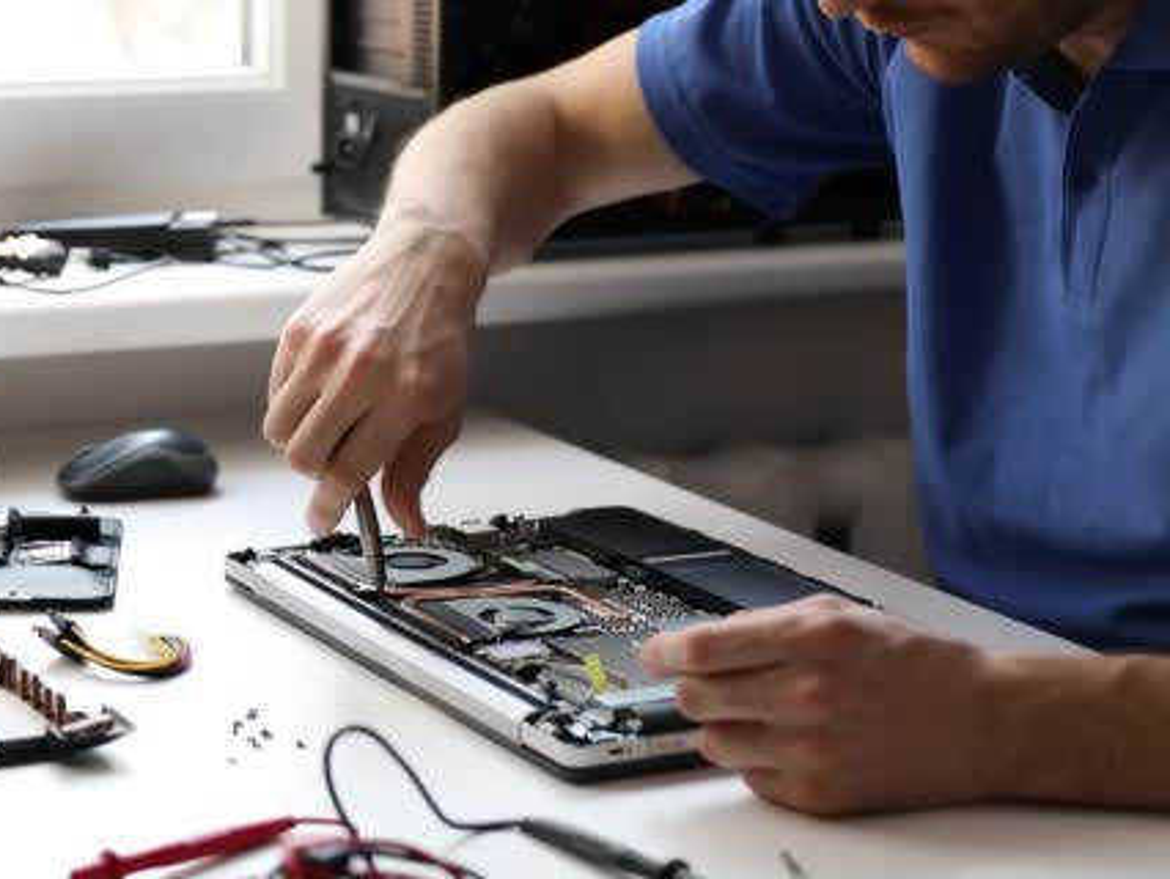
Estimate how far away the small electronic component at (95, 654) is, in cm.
209.5
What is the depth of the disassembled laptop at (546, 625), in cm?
211.9
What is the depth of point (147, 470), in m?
2.43
